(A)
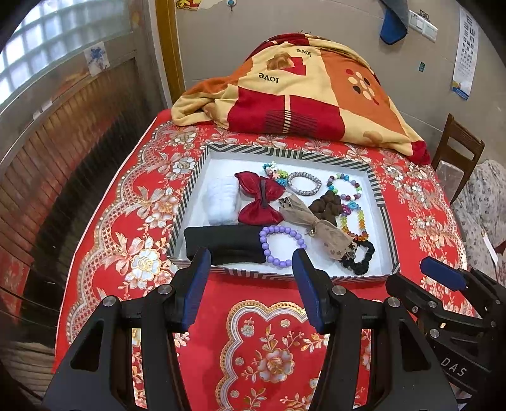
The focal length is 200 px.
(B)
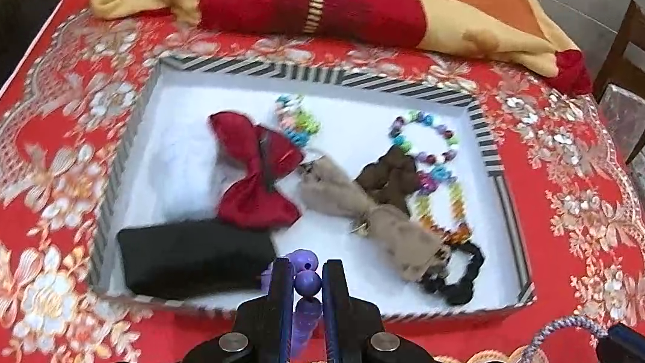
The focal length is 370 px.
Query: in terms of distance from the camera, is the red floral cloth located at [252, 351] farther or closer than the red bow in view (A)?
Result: closer
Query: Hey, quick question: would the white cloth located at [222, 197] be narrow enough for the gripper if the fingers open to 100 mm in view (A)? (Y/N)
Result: Y
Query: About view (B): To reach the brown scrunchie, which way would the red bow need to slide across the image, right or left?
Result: right
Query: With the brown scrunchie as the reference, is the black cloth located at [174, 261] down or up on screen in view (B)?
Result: down
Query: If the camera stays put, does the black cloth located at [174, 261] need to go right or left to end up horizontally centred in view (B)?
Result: right
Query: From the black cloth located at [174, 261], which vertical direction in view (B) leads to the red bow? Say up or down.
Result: up
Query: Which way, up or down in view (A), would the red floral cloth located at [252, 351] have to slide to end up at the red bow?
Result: up
